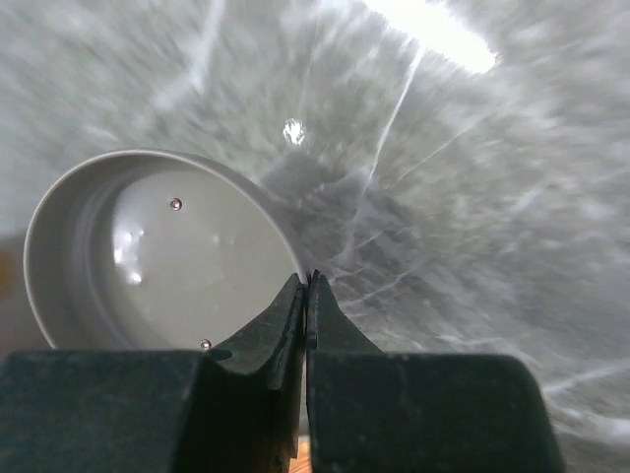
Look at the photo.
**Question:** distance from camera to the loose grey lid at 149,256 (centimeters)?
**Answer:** about 15.9 centimeters

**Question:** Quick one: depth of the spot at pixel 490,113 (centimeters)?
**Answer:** about 15.0 centimeters

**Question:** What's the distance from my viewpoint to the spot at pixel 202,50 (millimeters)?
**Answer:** about 206 millimeters

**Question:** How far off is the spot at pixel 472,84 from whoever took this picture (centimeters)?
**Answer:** about 15.0 centimeters

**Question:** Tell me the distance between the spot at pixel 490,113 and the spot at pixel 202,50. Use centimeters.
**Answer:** about 15.1 centimeters

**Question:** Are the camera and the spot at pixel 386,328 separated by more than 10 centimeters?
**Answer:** yes

